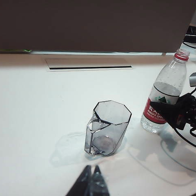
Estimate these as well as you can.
<question>What is the projected distance from the fingertips to the bottle seen at (165,91) along the approach direction (m)? Reply in plain English.</question>
<answer>Approx. 0.322 m.</answer>
<question>To center the gripper on the bottle seen at (165,91), go left or right? Reply in plain English.</question>
<answer>Right, no doubt.</answer>
<question>Relative to my fingertips, how far to the side is the mug seen at (107,128) (m)? Reply in plain English.</question>
<answer>Should be 0.001 m right.</answer>
<question>How far should the end effector advance along its axis to be level with the mug seen at (107,128) (m)? Reply in plain English.</question>
<answer>0.216 m along the approach axis.</answer>
